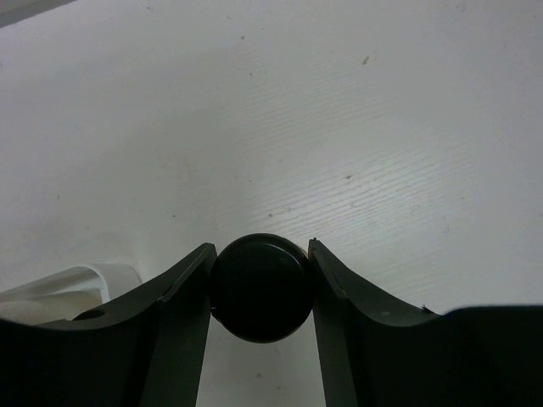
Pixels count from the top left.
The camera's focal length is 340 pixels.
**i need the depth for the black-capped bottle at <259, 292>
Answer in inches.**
5 inches

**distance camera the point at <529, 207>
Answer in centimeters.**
22 centimeters

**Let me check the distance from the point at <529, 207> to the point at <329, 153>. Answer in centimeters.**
14 centimeters

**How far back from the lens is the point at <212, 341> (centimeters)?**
22 centimeters

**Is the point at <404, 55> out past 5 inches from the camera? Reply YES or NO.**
YES

